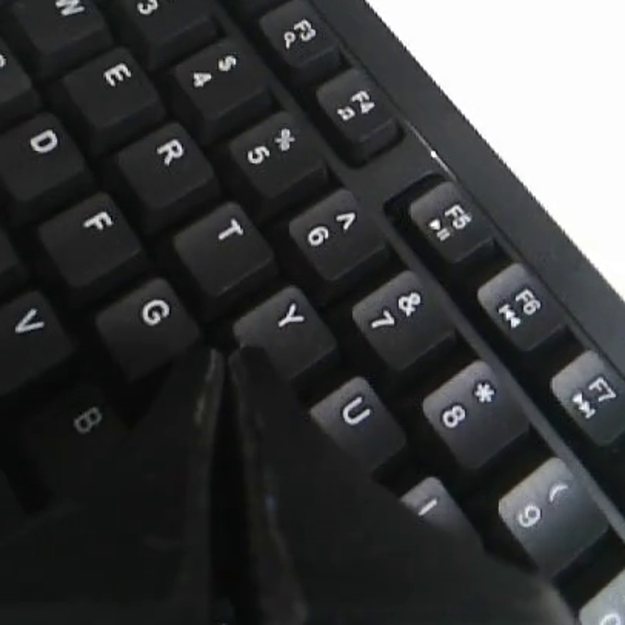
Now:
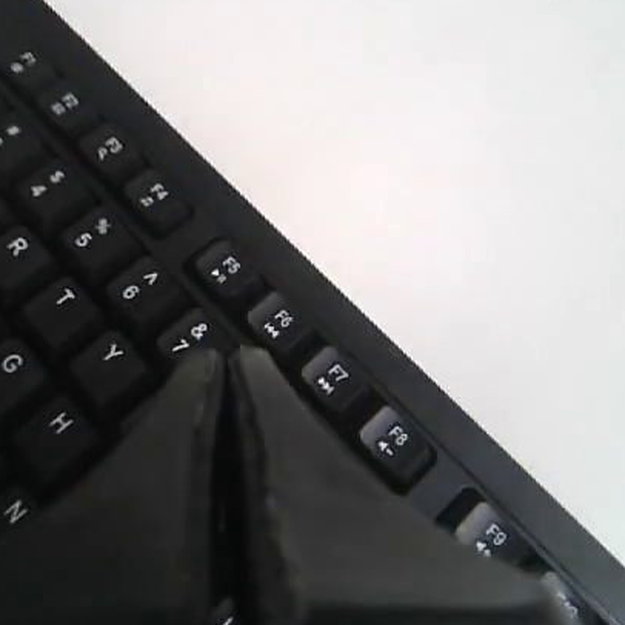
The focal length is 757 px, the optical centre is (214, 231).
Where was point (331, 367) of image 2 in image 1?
[593, 381]
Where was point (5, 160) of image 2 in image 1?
[159, 32]
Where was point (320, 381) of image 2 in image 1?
[577, 398]
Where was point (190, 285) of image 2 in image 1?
[394, 237]
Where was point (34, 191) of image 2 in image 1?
[196, 79]
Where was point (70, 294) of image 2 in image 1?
[236, 228]
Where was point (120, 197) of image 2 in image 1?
[308, 103]
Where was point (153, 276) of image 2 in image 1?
[348, 218]
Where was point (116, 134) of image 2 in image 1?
[308, 16]
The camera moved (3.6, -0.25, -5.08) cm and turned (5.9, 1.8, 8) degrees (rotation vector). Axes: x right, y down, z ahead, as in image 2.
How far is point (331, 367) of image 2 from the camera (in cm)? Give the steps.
Match in image 1: (593, 381)
Lens distortion: small
Without the rotation = (593, 381) rotated by (-5.9, -1.8, -8) degrees = (594, 407)
Parallax in x = 594 - 331 = 263 px
Pixels from centre = 594 - 214 = 380 px
Depth = (focal length × move right - pixels from centre × move ahead) / parallax = (757 × 3.6 - 380 × (-5.08)) / 263 = (2725.2 - (-1930.4)) / 263 = 4655.6 / 263 = 17.7 cm
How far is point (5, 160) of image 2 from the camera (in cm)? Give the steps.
Match in image 1: (159, 32)
Lens distortion: small
Without the rotation = (159, 32) rotated by (-5.9, -1.8, -8) degrees = (115, 124)
Parallax in x = 115 - 5 = 110 px
Pixels from centre = 115 - 214 = -99 px
Depth = (focal length × move right - pixels from centre × move ahead) / parallax = (757 × 3.6 - (-99) × (-5.08)) / 110 = (2725.2 - 502.92) / 110 = 2222.28 / 110 = 20.2 cm
